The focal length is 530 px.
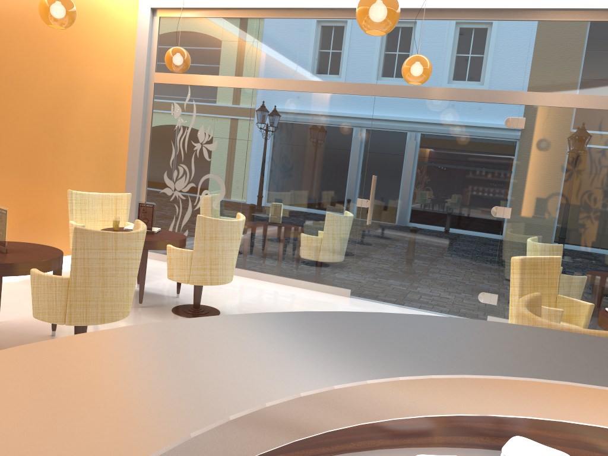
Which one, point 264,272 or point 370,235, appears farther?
point 264,272

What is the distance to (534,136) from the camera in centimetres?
577

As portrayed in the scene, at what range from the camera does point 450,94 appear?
6042mm

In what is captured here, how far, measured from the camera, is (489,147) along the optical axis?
234 inches

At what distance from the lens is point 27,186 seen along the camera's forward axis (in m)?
6.02

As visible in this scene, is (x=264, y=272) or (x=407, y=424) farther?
(x=264, y=272)

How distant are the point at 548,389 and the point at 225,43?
21.7 ft

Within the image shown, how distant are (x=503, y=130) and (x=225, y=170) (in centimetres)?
354

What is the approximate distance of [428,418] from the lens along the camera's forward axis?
1.42 meters

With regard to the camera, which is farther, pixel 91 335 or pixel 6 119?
pixel 6 119

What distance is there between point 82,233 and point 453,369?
2.73 m

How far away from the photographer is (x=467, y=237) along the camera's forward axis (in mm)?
6091

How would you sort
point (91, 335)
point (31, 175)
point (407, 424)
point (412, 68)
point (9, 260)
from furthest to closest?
1. point (31, 175)
2. point (412, 68)
3. point (9, 260)
4. point (407, 424)
5. point (91, 335)

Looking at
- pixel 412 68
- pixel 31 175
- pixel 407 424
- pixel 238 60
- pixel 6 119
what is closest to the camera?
pixel 407 424

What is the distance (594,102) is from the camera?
218 inches

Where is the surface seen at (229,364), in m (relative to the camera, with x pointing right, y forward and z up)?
(-0.16, 1.13, -0.29)

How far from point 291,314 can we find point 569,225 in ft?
16.6

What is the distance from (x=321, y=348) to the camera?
130 centimetres

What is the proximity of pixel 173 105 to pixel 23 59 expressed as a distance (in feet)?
6.65

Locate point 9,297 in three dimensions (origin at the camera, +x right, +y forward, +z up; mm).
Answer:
(-2828, 5052, -669)

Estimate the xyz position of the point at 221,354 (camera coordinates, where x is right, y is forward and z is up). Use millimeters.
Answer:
(-187, 1186, -284)

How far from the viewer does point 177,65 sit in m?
6.08

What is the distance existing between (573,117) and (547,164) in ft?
1.79
